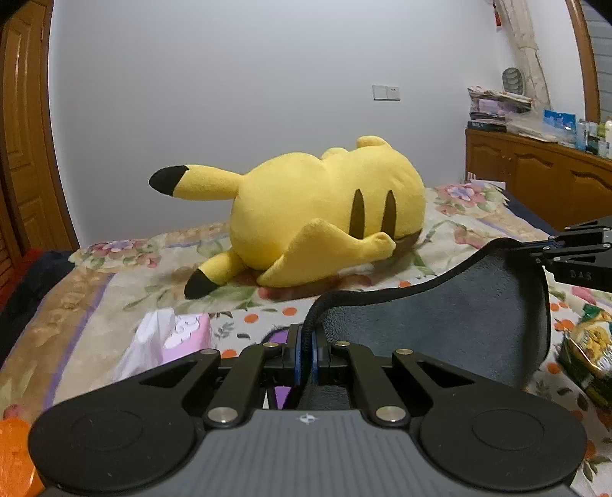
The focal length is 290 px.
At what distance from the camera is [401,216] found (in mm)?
493

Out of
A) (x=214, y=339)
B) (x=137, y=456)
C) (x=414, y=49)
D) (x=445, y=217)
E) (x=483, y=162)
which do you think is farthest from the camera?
(x=483, y=162)

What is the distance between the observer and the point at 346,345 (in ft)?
0.347

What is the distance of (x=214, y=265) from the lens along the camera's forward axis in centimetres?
51.8

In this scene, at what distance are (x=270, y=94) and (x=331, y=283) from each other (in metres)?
1.234

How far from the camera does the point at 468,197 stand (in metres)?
0.837

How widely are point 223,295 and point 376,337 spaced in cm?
37.3

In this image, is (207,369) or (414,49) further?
(414,49)

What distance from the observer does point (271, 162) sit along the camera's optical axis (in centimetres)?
49.2

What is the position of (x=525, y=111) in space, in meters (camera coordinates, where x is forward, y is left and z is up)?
(1.191, -1.349, 0.964)

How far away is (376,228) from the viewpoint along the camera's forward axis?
0.496 m

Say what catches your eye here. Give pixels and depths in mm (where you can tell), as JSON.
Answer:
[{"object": "grey fleece towel", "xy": [440, 325], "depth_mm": 198}, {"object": "pink tissue pack", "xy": [172, 337], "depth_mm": 281}, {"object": "wooden cabinet", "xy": [535, 172], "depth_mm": 1069}, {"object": "snack bag", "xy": [588, 348]}, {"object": "big yellow plush toy", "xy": [324, 215]}, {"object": "floral bedspread", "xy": [95, 305], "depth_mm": 442}]

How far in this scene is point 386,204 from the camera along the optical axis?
19.12 inches

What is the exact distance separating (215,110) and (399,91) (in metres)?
1.035

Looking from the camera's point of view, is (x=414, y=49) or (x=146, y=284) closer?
(x=146, y=284)

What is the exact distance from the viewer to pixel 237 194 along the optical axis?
18.52 inches

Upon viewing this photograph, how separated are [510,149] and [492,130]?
0.199 m

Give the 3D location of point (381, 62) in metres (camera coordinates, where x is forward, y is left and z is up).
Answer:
(1.283, -0.408, 1.151)
